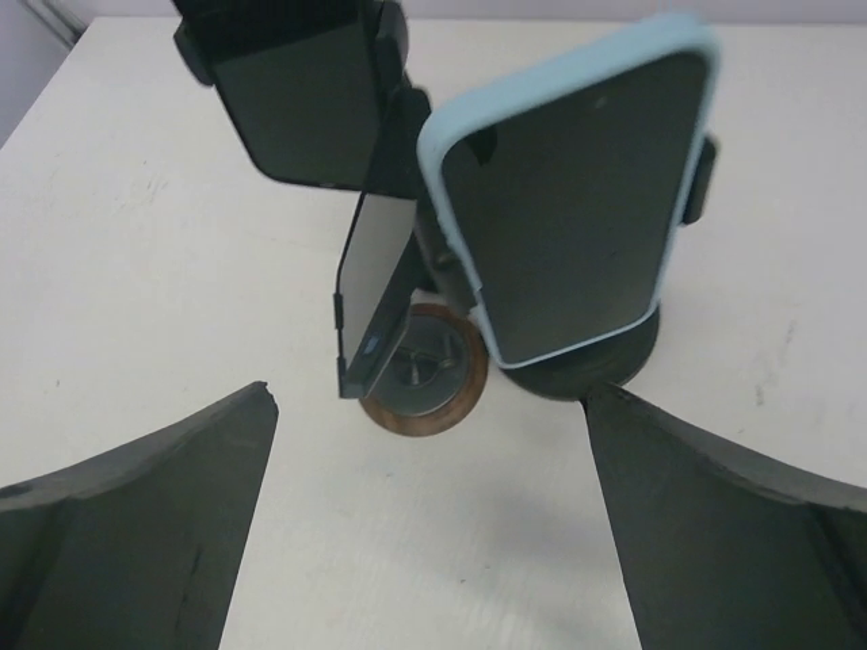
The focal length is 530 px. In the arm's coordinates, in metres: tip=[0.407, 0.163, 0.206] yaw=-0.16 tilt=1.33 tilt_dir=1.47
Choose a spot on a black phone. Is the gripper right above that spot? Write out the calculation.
Black phone: pixel (373, 290)
Spot straight below the gripper: (519, 490)
Offset right in the picture ~ -0.042 m
Offset up in the picture ~ 0.069 m
Picture right, in the arm's axes = (cos(yaw), sin(yaw)) = (cos(-0.16), sin(-0.16)) = (0.987, -0.159)
Picture up, in the arm's axes = (-sin(yaw), cos(yaw)) = (0.159, 0.987)
Move = offset right * picture right + offset up * picture up = -0.042 * (0.987, -0.159) + 0.069 * (0.159, 0.987) = (-0.030, 0.075) m
New position = tip + move = (0.407, 0.163) + (-0.030, 0.075) = (0.377, 0.238) m
Length of the move = sqrt((-0.030)**2 + 0.075**2) = 0.081 m
Lined up (within 0.02 m)? 0.081 >= 0.02, so no
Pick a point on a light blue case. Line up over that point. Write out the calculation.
Light blue case: pixel (576, 190)
Spot straight below the gripper: (519, 490)
Offset right in the picture ~ 0.047 m
Offset up in the picture ~ 0.050 m
Picture right, in the arm's axes = (cos(yaw), sin(yaw)) = (cos(-0.16), sin(-0.16)) = (0.987, -0.159)
Picture up, in the arm's axes = (-sin(yaw), cos(yaw)) = (0.159, 0.987)
Move = offset right * picture right + offset up * picture up = 0.047 * (0.987, -0.159) + 0.050 * (0.159, 0.987) = (0.054, 0.042) m
New position = tip + move = (0.407, 0.163) + (0.054, 0.042) = (0.461, 0.205) m
Length of the move = sqrt(0.054**2 + 0.042**2) = 0.068 m
Lined up to begin with (within 0.02 m)? 0.068 >= 0.02, so no
